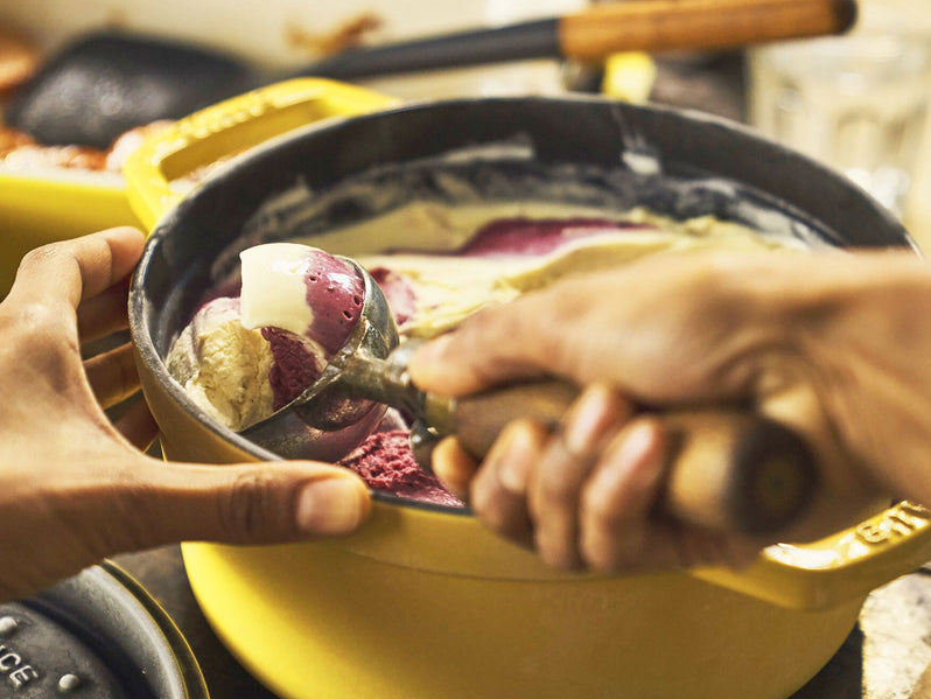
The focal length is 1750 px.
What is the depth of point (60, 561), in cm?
38.8
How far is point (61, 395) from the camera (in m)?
0.398
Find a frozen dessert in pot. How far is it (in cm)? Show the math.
Pixel: (419, 295)
Endpoints: (176, 375), (769, 239)
Size in the image = sqrt((769 - 176)^2 + (375 - 239)^2) = 608 px
Real size ≈ 18.3 cm
Depth = focal length * real size / size in the image = 1750 * 18.3 / 608 = 52.7 cm
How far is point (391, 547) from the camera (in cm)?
39.2
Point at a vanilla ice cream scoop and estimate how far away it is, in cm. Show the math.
Pixel: (275, 338)
Endpoints: (201, 406), (355, 266)
Size in the image = sqrt((355 - 201)^2 + (406 - 266)^2) = 208 px
Real size ≈ 5.4 cm
Depth = focal length * real size / size in the image = 1750 * 5.4 / 208 = 45.4 cm
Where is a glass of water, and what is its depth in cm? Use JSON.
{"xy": [855, 69], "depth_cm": 74.9}
